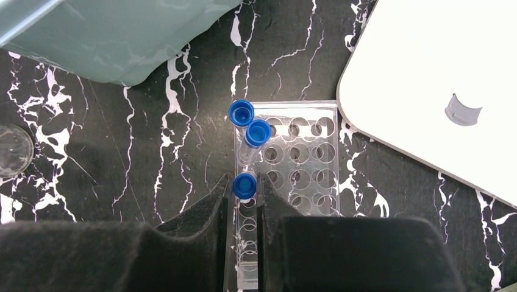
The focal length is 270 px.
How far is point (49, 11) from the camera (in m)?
0.09
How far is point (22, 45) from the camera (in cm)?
10.0
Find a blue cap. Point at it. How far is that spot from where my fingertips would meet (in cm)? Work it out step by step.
Where the fingertips would meet: pixel (244, 180), depth ≈ 14.9 cm
Blue cap: pixel (241, 114), depth ≈ 14.1 cm
Forward = object depth − fingertip depth = 14.1 − 14.9 = -0.8 cm
Right of the fingertips ≈ -0.1 cm
Down from the fingertips ≈ -3.6 cm
Total distance = √(forward² + right² + down²) = √((-0.8)² + (-0.1)² + (-3.6)²) = 3.7 cm
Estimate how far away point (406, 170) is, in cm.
22.6
